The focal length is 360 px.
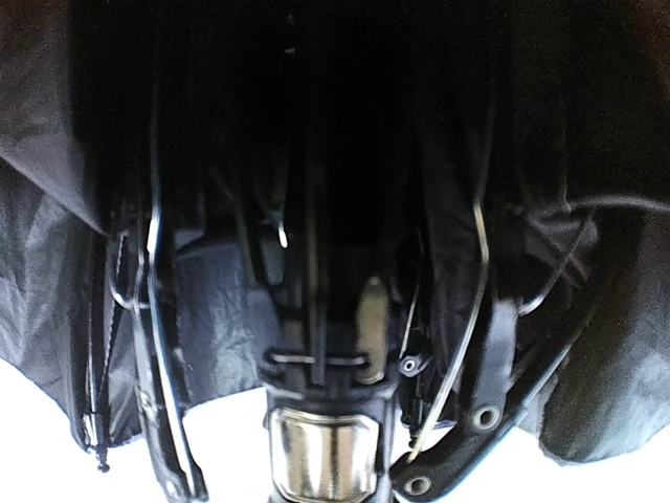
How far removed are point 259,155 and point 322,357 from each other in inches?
1.84

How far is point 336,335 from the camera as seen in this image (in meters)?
0.07

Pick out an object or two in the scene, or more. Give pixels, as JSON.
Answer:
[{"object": "metal shaft", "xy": [321, 440]}]

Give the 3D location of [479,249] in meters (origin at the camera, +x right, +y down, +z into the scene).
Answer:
(0.034, 0.000, 0.075)

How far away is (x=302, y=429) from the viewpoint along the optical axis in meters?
0.07

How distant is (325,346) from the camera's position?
0.229 ft

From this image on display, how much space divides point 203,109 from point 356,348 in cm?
6.6

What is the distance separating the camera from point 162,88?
7.9 centimetres

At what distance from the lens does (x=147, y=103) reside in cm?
8.0

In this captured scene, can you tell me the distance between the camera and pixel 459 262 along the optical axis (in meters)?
0.08

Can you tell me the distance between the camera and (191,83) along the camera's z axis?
0.08 m

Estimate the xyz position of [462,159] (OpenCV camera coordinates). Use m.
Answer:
(0.030, -0.020, 0.074)

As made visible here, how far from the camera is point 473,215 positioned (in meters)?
0.07
